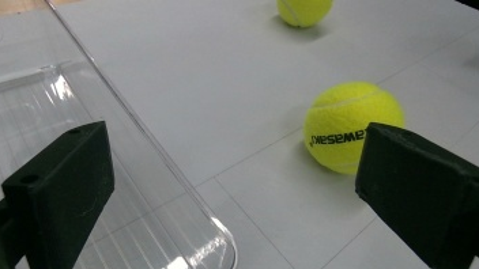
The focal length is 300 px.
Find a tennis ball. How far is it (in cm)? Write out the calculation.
Position in the image: (355, 103)
Edges: (314, 157), (381, 90)
Span in pixels = sqrt((381 - 314)**2 + (157 - 90)**2) = 95 px
True span ~ 6.2 cm
Depth = focal length * true span / span in pixels = 300 * 6.2 / 95 = 19.6 cm
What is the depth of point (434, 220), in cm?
7.1
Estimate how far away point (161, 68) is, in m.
0.285
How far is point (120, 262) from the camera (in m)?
0.169
